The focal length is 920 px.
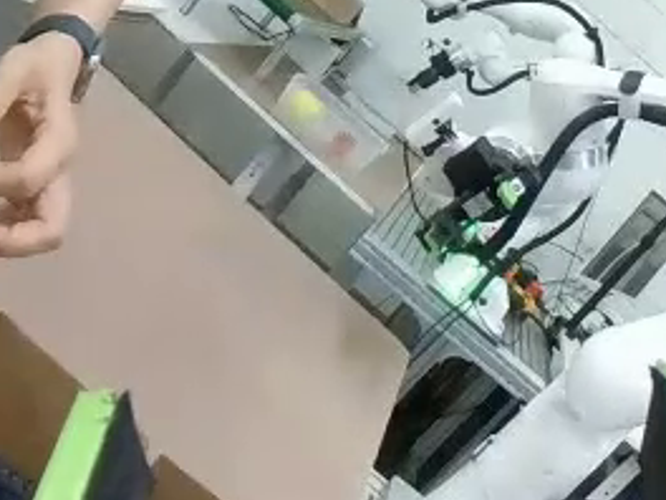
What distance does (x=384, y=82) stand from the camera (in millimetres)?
3507

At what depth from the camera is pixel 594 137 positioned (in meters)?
1.046

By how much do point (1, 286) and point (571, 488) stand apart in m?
0.649

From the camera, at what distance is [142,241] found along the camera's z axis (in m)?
0.887

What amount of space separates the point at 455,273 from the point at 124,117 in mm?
1220

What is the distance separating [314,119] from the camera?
7.077 ft

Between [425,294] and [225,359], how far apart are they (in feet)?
4.159

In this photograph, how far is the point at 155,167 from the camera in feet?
3.416

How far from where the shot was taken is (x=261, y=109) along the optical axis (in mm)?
2026

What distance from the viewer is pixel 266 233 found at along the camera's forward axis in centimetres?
114.4

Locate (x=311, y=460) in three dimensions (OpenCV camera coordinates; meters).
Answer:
(-0.020, 0.186, 0.792)

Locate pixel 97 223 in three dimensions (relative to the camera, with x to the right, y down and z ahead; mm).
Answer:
(-221, -22, 840)

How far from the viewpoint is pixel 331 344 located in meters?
1.028

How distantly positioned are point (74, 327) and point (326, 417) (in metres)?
0.288

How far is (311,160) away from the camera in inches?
79.18

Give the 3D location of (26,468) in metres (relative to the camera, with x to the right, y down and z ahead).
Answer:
(-0.185, 0.135, 0.526)
